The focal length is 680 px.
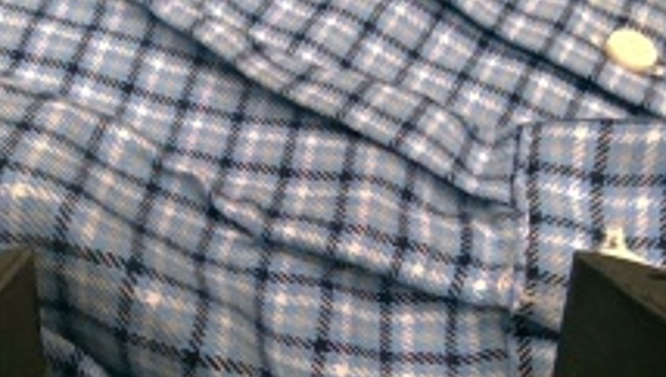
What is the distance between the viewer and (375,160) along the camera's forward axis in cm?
12.1

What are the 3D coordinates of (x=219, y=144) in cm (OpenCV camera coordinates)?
(-2.1, -0.8, 12.5)

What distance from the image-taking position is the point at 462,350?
109 mm

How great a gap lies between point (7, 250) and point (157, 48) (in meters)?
0.057

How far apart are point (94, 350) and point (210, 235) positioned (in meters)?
0.027

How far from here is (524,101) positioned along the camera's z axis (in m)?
0.142

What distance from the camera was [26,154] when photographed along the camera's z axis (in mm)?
97

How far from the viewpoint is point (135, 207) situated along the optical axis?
4.07 inches

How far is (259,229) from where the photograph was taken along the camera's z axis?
111mm

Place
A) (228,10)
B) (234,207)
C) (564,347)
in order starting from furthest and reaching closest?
1. (228,10)
2. (234,207)
3. (564,347)

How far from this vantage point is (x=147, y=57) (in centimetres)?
13.1

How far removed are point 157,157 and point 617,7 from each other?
0.106 metres

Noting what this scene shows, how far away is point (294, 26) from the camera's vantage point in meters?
0.145

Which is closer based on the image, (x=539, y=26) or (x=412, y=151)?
(x=412, y=151)

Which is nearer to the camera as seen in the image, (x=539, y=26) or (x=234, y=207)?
(x=234, y=207)

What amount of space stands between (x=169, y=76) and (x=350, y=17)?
4.1 centimetres

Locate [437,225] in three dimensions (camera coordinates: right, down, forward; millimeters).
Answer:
(17, 6, 116)

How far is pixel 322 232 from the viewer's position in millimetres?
112

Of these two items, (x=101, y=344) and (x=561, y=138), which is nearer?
(x=101, y=344)

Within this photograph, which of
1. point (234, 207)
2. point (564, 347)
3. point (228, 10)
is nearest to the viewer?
point (564, 347)

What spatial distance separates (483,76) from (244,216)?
62 millimetres

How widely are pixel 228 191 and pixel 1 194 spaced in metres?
0.039

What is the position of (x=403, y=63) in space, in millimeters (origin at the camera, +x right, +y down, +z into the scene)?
(14, -25, 144)
